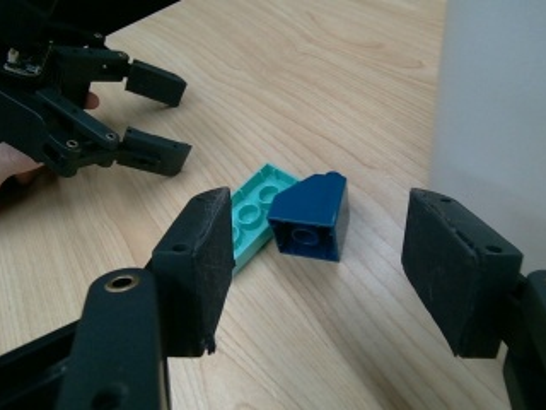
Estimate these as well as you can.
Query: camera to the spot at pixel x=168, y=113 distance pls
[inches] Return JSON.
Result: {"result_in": 11.5}
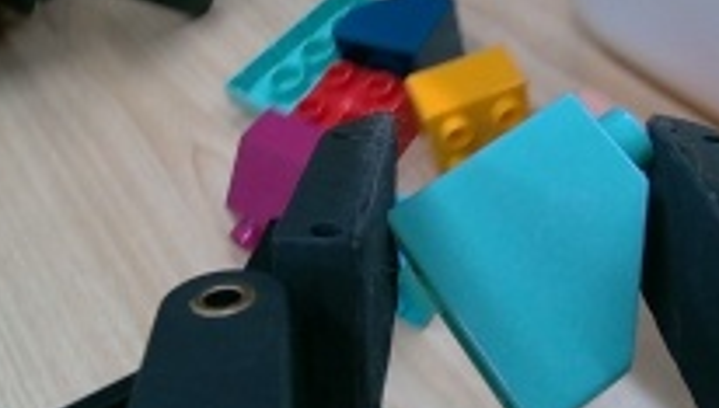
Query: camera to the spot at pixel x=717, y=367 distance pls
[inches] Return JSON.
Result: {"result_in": 3.0}
